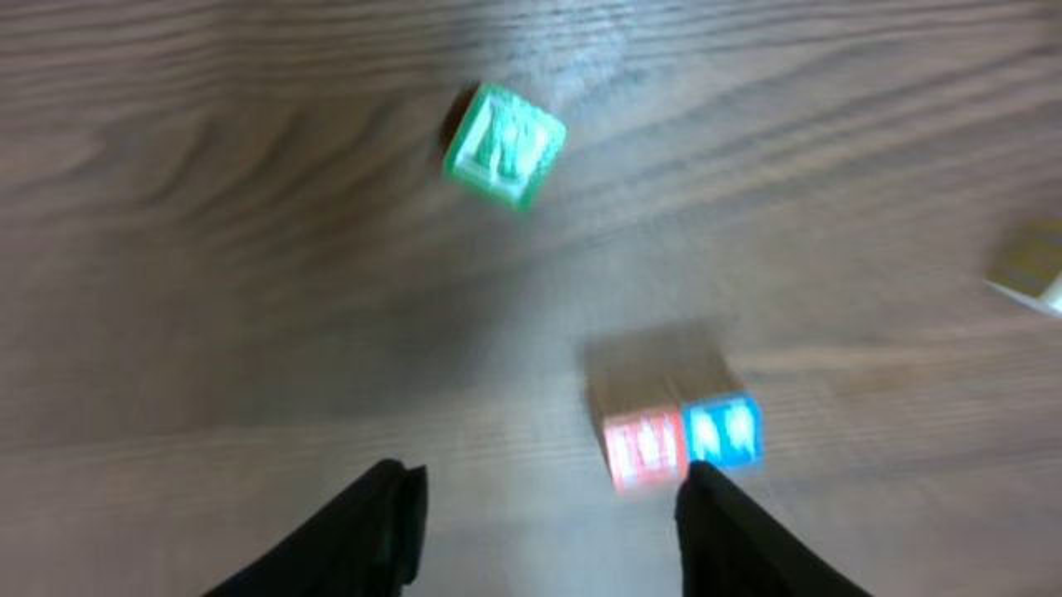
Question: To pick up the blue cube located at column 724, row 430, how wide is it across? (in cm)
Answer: 2.9cm

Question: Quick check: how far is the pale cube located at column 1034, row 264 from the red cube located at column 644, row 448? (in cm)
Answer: 17.4cm

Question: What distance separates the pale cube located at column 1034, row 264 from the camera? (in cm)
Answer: 21.4cm

